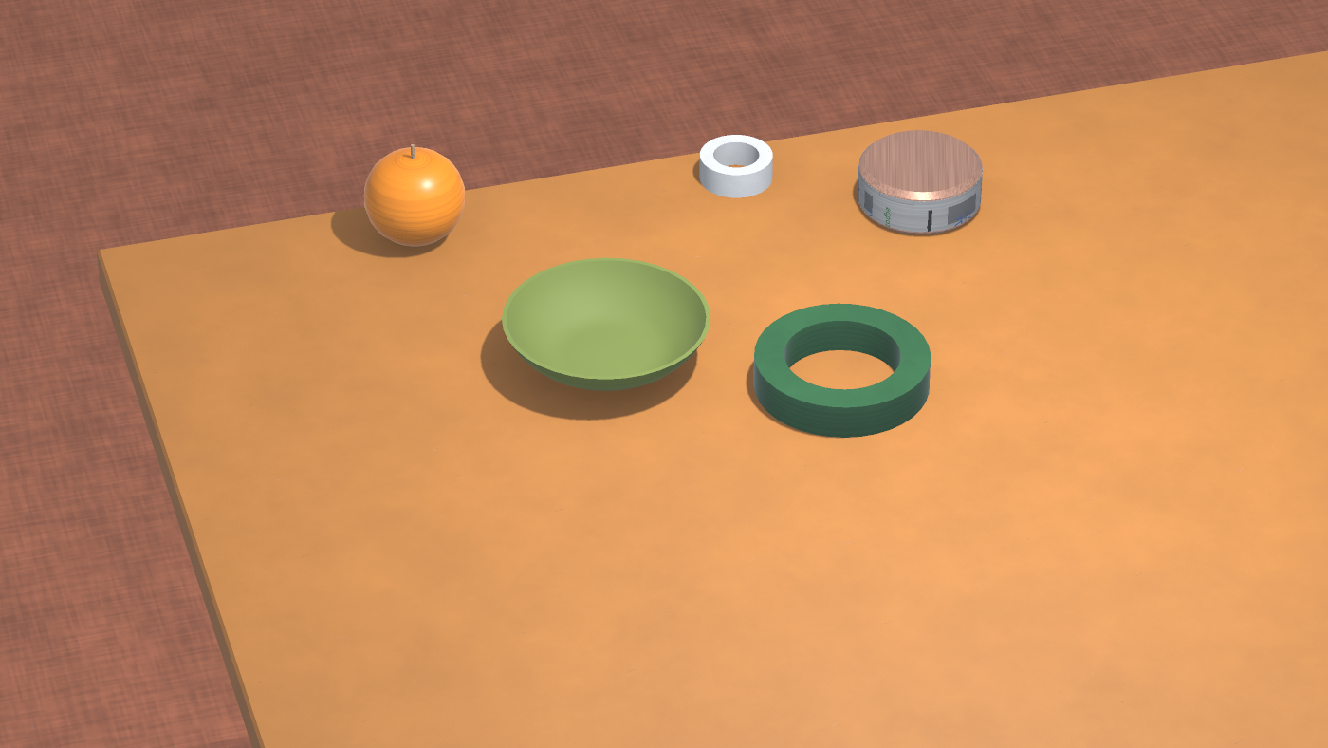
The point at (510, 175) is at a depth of 4.54 meters.
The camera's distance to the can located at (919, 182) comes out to 3.00 meters.
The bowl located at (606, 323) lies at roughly 2.93 meters from the camera.
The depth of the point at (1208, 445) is 2.82 meters.
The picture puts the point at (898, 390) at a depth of 2.83 meters.
